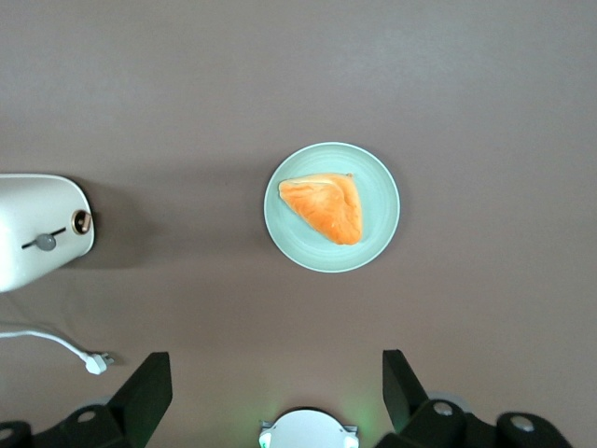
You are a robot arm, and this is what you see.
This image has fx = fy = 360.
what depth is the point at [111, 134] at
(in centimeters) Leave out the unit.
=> 54.6
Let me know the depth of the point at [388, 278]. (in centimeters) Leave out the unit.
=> 58.3
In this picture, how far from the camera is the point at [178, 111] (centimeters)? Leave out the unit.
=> 52.8
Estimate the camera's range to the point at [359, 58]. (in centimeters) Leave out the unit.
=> 48.8
